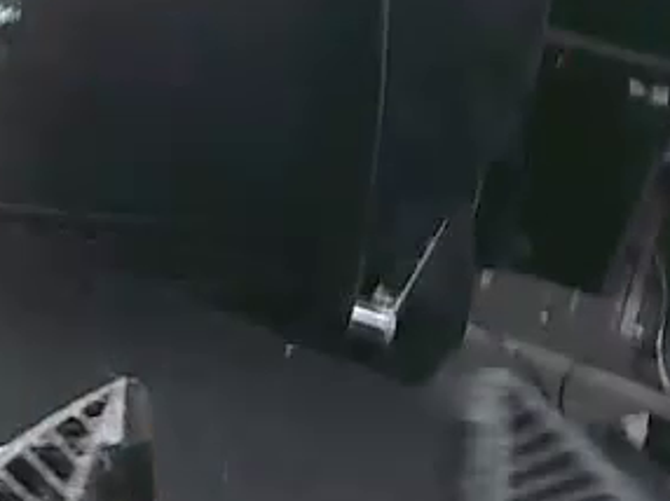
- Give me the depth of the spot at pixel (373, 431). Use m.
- roughly 0.469 m
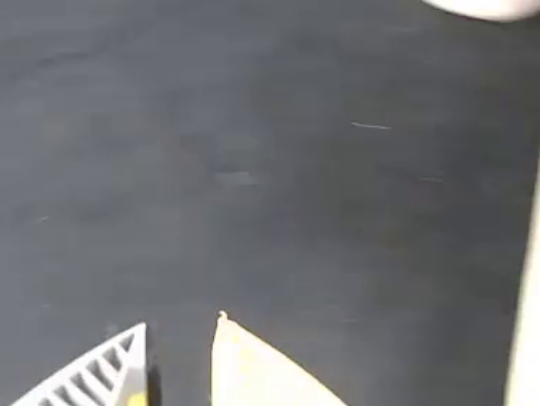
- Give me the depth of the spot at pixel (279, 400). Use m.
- roughly 0.102 m
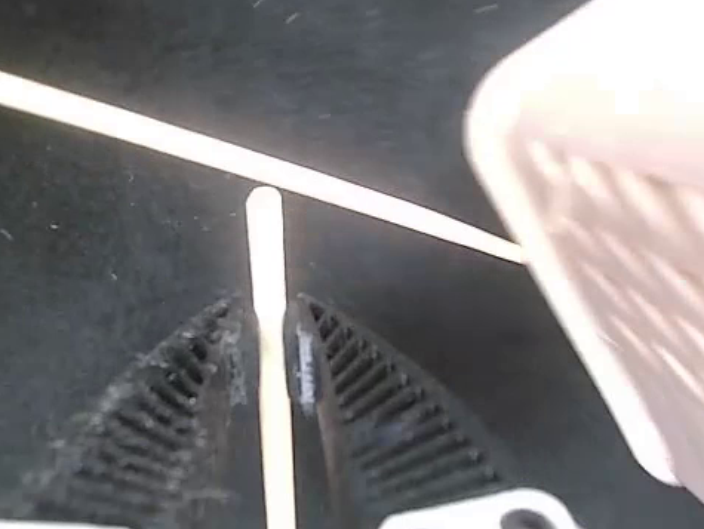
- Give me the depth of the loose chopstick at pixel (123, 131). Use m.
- roughly 0.148 m
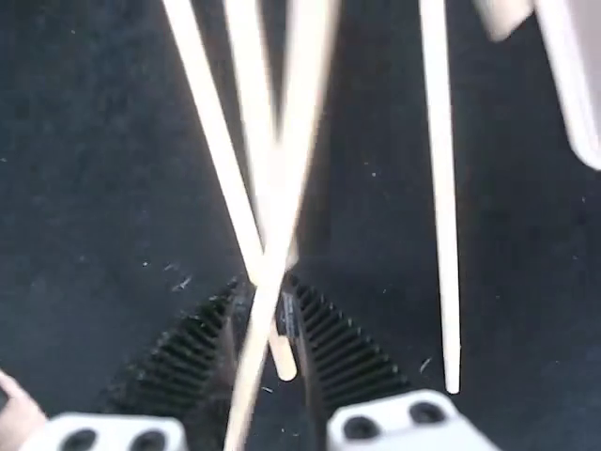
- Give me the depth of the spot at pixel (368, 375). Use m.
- roughly 0.089 m
